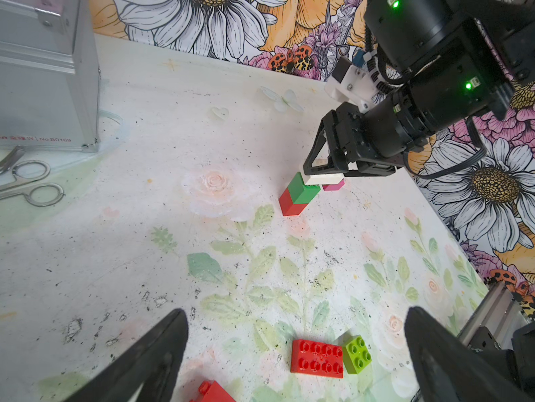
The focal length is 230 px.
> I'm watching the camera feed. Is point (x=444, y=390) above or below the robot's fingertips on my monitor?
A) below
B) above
A
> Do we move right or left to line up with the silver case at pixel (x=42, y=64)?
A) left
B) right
A
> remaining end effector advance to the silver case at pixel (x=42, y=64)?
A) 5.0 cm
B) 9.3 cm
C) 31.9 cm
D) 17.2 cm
D
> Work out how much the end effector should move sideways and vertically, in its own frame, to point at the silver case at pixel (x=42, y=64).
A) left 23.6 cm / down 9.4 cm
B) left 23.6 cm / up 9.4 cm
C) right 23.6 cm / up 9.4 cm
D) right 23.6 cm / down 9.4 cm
B
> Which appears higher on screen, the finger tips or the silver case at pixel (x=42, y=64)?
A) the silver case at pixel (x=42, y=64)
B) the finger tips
A
